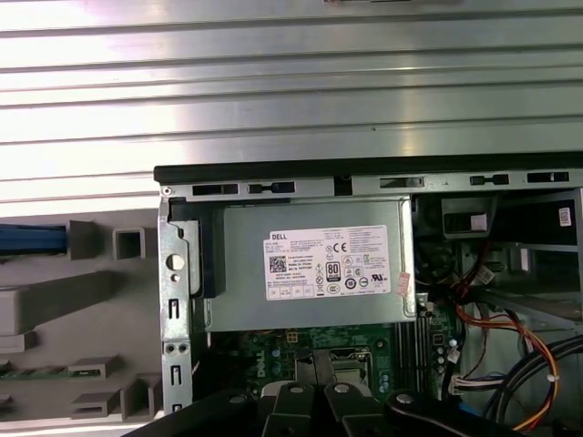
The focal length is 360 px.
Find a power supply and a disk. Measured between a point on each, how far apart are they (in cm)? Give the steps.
Power supply: pixel (310, 272), depth: about 22.3 cm
Disk: pixel (32, 239), depth: about 29.0 cm
Difference in the image plane: about 22.3 cm
Depth difference = 29.0 - 22.3 = 6.7 cm
Distance = sqrt(difference in the image plane^2 + depth difference^2) = sqrt(22.3^2 + 6.7^2) = 23.3 cm
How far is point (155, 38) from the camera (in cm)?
38.5
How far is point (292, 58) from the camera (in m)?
0.39
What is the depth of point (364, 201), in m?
0.22
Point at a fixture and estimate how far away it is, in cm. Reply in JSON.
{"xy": [55, 300], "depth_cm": 27.5}
